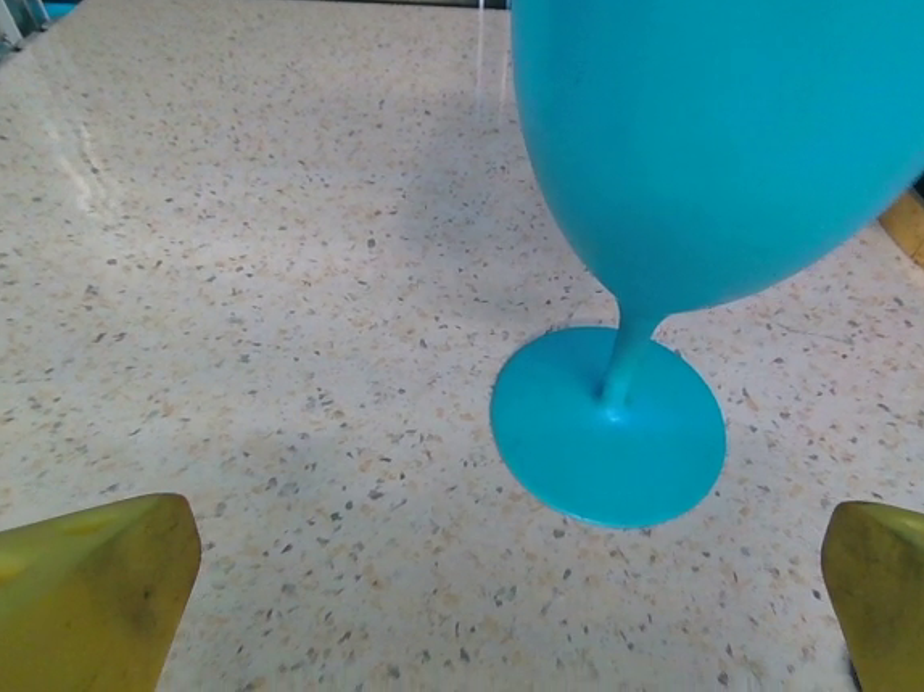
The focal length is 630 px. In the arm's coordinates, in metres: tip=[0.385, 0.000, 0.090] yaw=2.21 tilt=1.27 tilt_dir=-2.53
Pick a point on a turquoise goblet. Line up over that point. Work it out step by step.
Turquoise goblet: pixel (741, 111)
Going straight down, the gripper lands at: (485, 685)
Offset right in the picture ~ 0.027 m
Offset up in the picture ~ 0.033 m
Picture right, in the arm's axes = (cos(yaw), sin(yaw)) = (cos(2.21), sin(2.21)) = (-0.597, 0.803)
Picture up, in the arm's axes = (-sin(yaw), cos(yaw)) = (-0.803, -0.597)
Move = offset right * picture right + offset up * picture up = 0.027 * (-0.597, 0.803) + 0.033 * (-0.803, -0.597) = (-0.043, 0.002) m
Goal = tip + move = (0.385, 0.000) + (-0.043, 0.002) = (0.342, 0.002) m
Distance to move = sqrt((-0.043)**2 + 0.002**2) = 0.043 m
Lined up already (within 0.02 m)? 0.043 >= 0.02, so no
